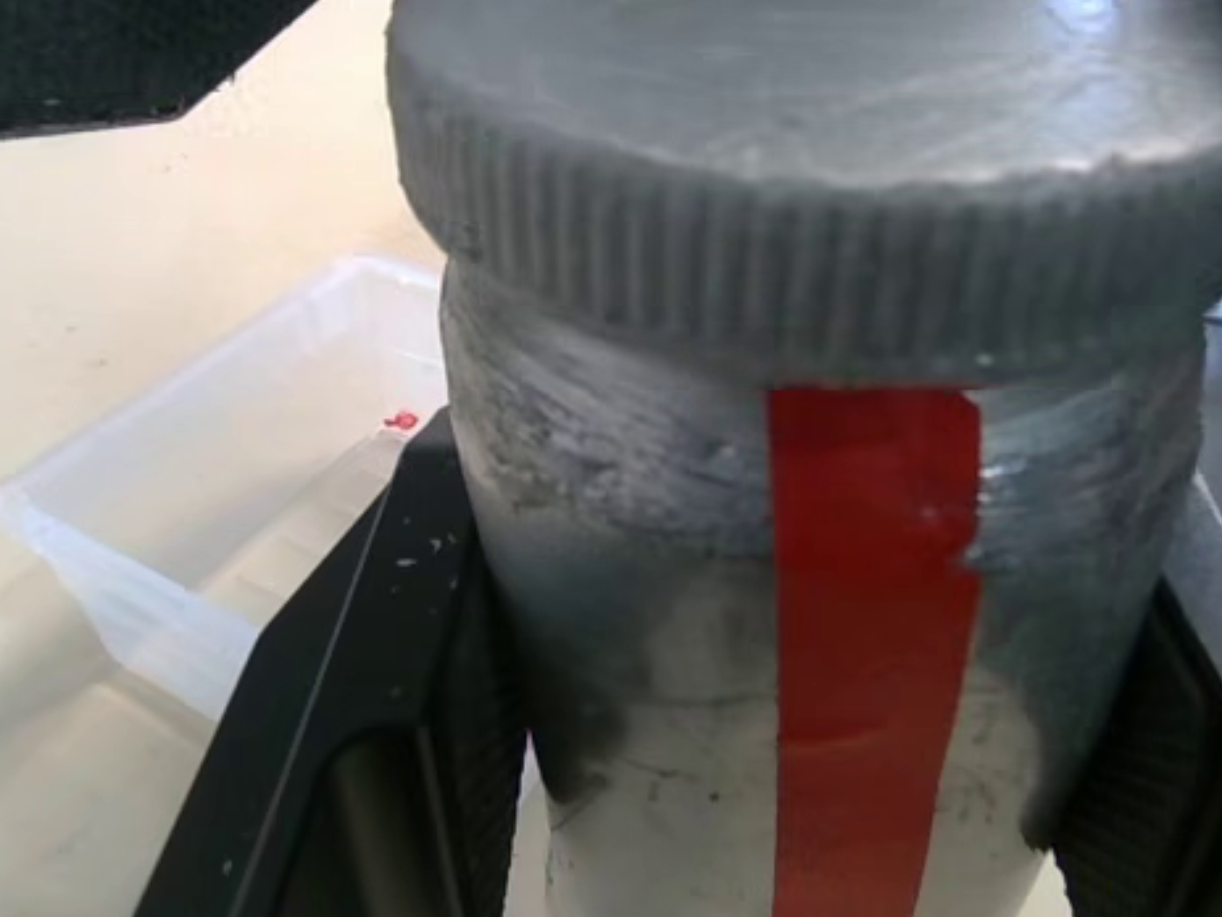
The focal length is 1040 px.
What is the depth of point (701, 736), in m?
0.062
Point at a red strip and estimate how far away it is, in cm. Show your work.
Pixel: (873, 639)
Endpoints: (780, 683), (962, 683)
Apparent size = 962 − 780 = 182 px
True size ≈ 1.0 cm
Distance from the camera = focal length × true size / apparent size = 1040 × 1.0 / 182 = 5.7 cm
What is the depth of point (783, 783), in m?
0.063
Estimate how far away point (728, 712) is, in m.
0.060
